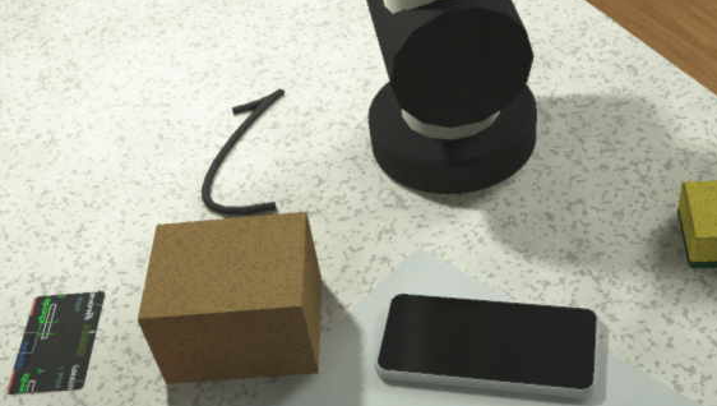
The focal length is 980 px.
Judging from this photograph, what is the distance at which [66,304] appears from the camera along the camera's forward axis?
0.716 meters

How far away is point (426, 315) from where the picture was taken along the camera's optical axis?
65.9 cm

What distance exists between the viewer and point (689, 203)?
0.674 metres

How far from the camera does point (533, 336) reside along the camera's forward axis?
0.637m

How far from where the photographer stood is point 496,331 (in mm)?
643

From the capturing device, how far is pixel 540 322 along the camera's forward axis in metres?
0.644

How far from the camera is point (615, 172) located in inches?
29.36

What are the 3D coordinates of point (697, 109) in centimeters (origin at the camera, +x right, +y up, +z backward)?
(27.0, 7.5, -78.6)

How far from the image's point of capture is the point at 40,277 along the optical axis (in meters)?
0.740

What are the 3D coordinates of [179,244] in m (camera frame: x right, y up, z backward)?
(-0.118, -0.027, -0.648)

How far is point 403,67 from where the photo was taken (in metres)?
0.669
